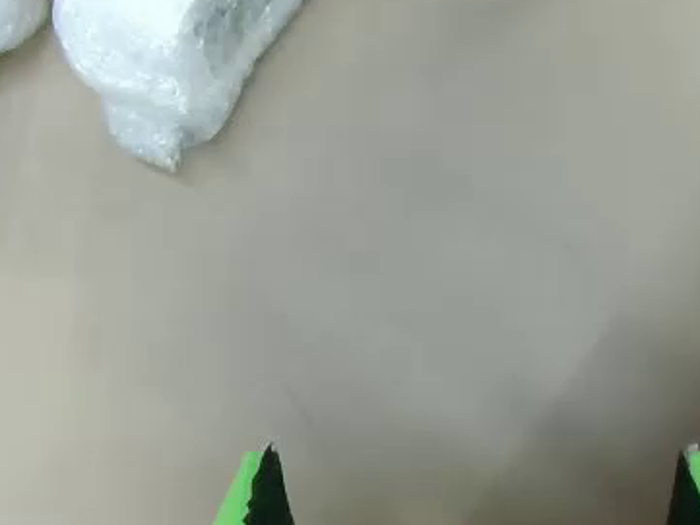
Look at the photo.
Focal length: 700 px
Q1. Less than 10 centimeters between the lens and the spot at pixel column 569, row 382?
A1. Nope.

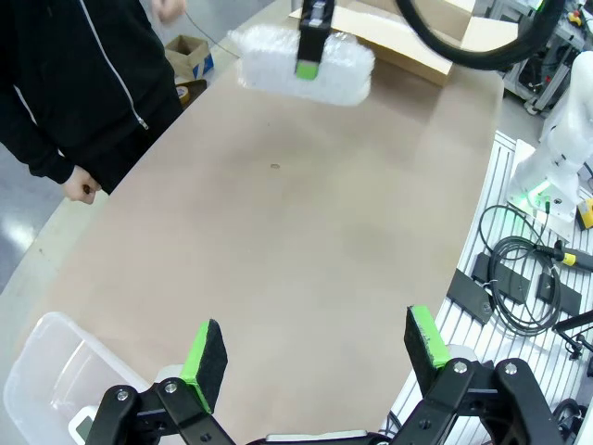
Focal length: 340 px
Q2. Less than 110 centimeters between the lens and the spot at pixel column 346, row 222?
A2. Yep.

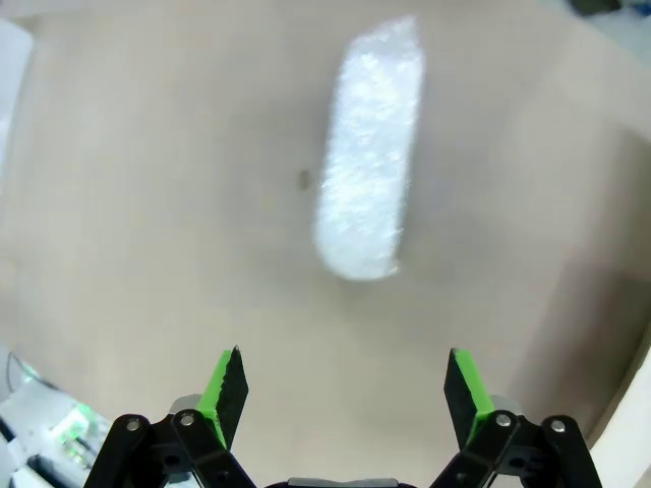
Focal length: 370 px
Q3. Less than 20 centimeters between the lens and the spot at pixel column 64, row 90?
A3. Nope.

